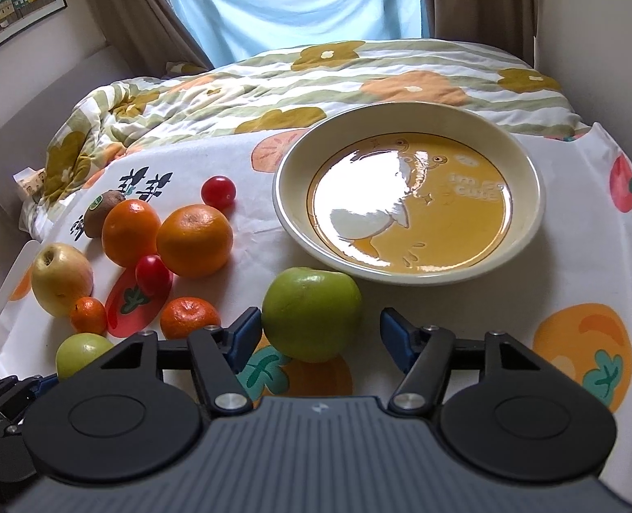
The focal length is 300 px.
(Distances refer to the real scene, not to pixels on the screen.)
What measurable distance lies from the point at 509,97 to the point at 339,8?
1.027 meters

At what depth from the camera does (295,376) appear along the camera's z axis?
16.6cm

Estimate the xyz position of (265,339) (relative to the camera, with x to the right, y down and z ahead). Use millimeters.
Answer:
(-32, 52, 184)

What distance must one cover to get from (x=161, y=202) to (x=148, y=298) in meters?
0.128

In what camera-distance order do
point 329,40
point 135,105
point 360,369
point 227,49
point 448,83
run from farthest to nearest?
point 227,49 → point 329,40 → point 135,105 → point 448,83 → point 360,369

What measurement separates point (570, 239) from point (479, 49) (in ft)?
3.591

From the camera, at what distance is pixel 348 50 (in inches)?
37.12

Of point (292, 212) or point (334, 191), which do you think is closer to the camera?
point (292, 212)

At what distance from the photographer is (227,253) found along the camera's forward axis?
0.215 m

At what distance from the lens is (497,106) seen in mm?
590

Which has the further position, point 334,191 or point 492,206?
point 334,191

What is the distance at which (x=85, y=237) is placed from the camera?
307mm

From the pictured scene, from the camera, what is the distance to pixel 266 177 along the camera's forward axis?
0.926 ft

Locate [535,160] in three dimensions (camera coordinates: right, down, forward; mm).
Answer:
(213, -90, 226)

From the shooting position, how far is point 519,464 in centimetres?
3.4

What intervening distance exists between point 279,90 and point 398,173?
814 millimetres

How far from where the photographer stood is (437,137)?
0.255 meters

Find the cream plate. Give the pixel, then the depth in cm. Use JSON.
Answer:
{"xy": [531, 219], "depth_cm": 15.5}
